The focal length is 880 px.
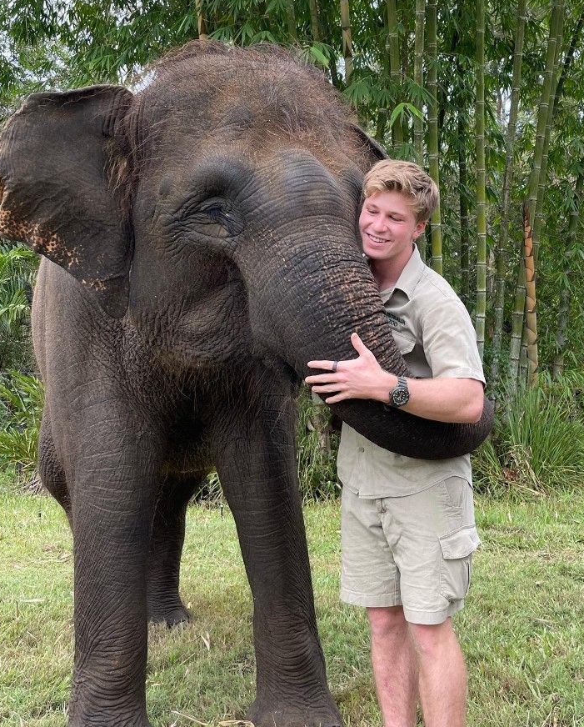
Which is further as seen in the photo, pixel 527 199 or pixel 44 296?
pixel 527 199

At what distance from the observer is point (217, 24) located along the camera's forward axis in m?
6.27

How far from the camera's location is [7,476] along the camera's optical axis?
804 centimetres

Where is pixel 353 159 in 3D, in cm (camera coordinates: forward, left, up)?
(264, -19, 61)

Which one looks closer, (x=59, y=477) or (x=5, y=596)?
(x=59, y=477)

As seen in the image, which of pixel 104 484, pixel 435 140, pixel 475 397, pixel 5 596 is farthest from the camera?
pixel 435 140

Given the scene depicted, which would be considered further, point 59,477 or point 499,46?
point 499,46

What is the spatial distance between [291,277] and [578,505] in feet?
15.6

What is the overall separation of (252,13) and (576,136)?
3624 mm

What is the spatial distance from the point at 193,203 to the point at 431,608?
1320 mm

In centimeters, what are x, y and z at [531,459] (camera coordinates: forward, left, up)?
(690, -188, -76)

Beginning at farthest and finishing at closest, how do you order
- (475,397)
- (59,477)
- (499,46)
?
(499,46)
(59,477)
(475,397)

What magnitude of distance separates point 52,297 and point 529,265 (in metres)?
4.88

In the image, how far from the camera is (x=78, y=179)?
2.62 meters

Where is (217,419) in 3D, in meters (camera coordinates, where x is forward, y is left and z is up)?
(3.06, 0.26, -0.20)

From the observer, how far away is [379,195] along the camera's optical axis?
7.77 ft

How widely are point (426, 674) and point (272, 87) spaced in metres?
1.74

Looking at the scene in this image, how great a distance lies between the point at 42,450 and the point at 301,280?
2.12 m

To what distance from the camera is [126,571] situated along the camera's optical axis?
9.43 ft

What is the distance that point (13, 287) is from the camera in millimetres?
9197

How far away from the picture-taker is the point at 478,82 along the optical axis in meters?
6.43

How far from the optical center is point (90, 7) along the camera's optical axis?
770 cm

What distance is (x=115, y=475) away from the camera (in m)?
2.86
